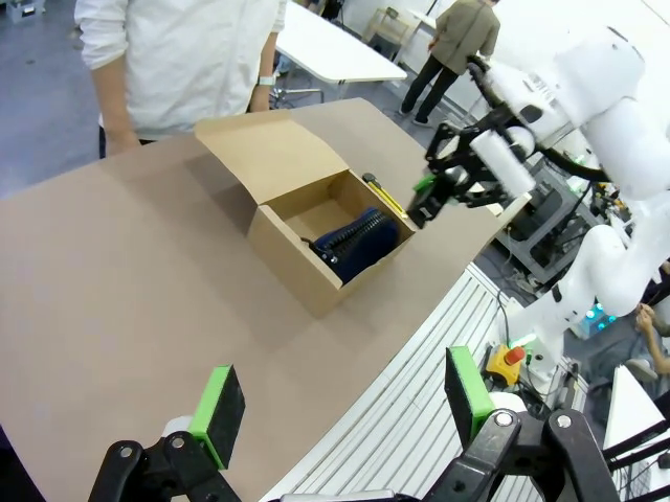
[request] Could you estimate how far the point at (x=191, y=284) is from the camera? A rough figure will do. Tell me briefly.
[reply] Close to 536 mm.
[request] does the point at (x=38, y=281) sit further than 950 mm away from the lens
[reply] no
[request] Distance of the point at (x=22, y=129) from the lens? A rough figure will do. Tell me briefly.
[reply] 1529 mm from the camera.
